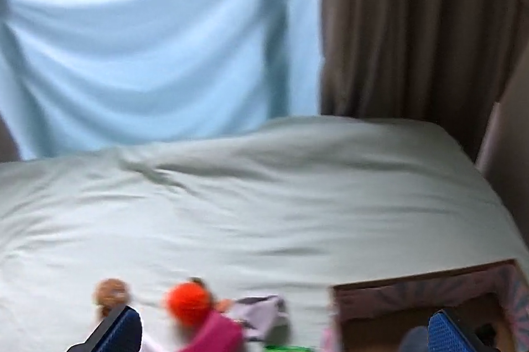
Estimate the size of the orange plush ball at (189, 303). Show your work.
Physical size ≈ 7.2 cm
Edge pixels: (175, 285), (203, 321)
Apparent size = √((203 − 175)² + (321 − 285)²) = 46 px
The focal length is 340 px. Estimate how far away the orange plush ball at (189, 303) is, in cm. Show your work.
Distance from the camera = focal length × physical size / apparent size = 340 × 7.2 / 46 = 53.2 cm
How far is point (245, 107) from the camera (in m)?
1.10
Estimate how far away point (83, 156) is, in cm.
87.8
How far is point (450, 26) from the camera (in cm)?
75.9
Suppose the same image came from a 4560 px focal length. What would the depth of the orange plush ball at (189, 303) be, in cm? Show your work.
Distance from the camera = focal length × physical size / apparent size = 4560 × 7.2 / 46 = 713.7 cm
